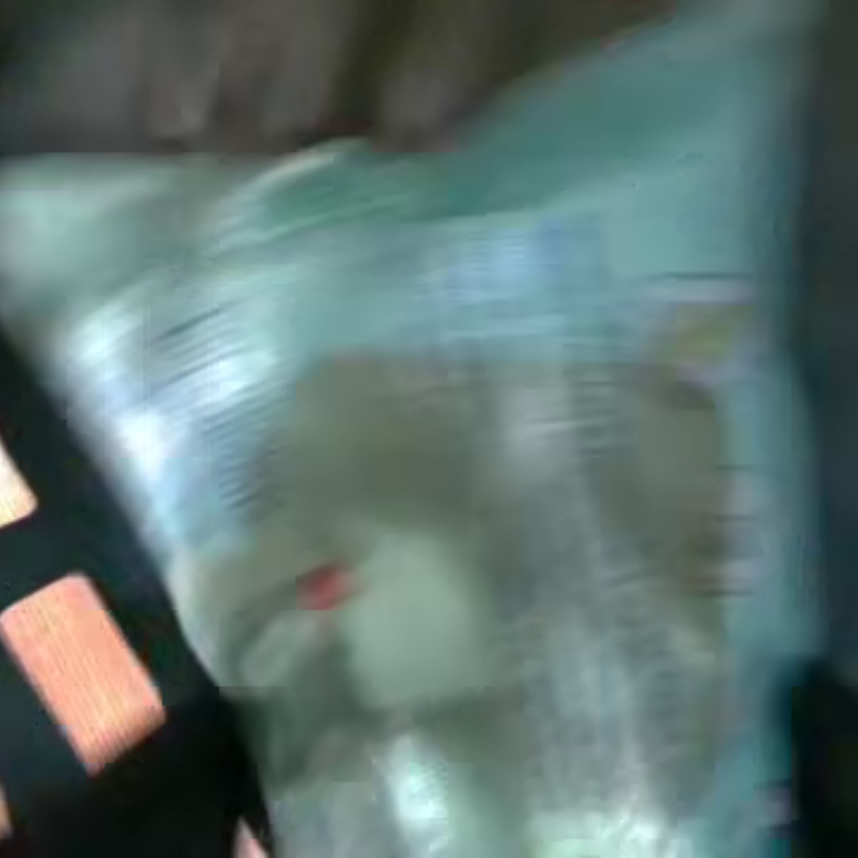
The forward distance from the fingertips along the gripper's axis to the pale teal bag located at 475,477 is 1.5 cm.
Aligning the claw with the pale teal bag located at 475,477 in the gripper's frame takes 0.6 cm left and 2.4 cm up.
